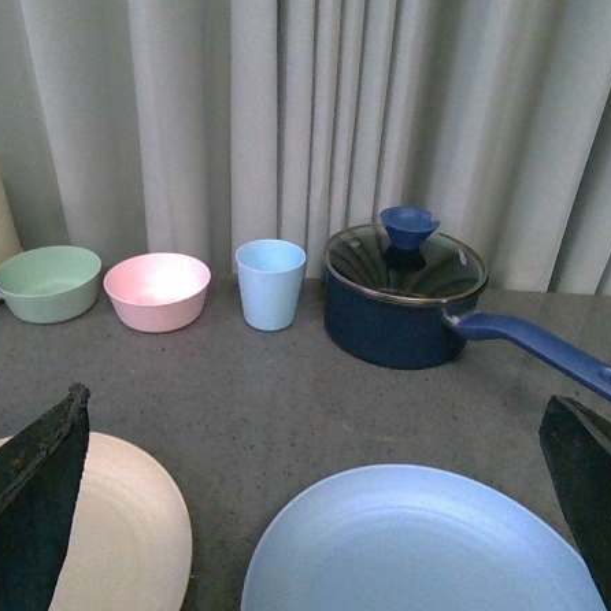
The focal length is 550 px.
In relation to the long handle, is the light blue plate at (380,536) right or left in the image? left
Tell me whether the long handle needs to go down or up in the image to reach the light blue plate at (380,536). down
